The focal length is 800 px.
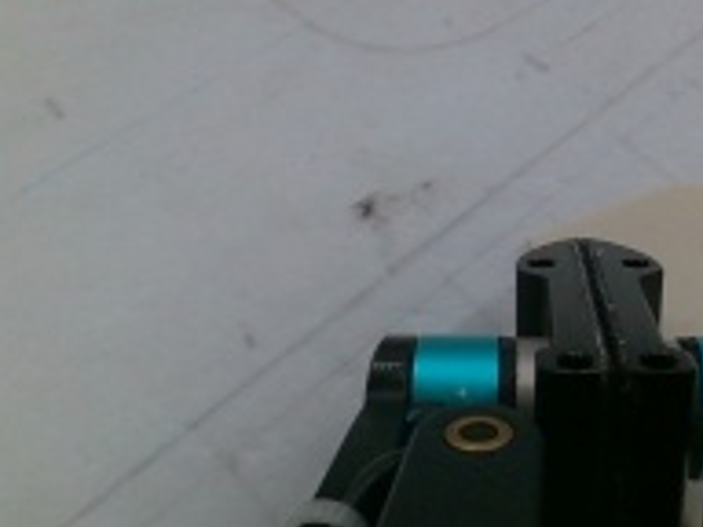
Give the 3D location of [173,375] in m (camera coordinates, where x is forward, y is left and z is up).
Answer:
(0.119, 0.024, -0.016)

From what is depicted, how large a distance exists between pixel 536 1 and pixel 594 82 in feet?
0.075

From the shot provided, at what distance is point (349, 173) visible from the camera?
0.440ft

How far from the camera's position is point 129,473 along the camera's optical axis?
113mm

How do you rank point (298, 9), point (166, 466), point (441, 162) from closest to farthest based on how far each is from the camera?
point (166, 466)
point (441, 162)
point (298, 9)

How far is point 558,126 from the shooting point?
13.4 cm

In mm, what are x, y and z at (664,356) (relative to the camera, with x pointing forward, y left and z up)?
(72, -30, -9)

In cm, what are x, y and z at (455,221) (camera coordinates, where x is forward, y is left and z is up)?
(12.7, -1.7, 0.7)

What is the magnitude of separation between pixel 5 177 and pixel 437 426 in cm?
9.9

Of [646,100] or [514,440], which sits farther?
[646,100]

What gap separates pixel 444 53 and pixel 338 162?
0.031m

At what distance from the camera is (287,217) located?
131 millimetres

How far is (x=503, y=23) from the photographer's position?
14.8cm

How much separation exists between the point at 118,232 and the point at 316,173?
3.2 cm

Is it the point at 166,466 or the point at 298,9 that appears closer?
the point at 166,466

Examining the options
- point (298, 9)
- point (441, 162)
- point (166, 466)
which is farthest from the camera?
point (298, 9)

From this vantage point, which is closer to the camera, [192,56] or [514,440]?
[514,440]

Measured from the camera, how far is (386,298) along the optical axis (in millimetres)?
121

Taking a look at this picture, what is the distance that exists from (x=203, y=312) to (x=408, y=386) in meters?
0.051

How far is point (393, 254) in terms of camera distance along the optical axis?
0.125 meters

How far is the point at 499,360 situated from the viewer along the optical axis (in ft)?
0.264

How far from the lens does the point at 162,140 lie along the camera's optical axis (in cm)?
14.2
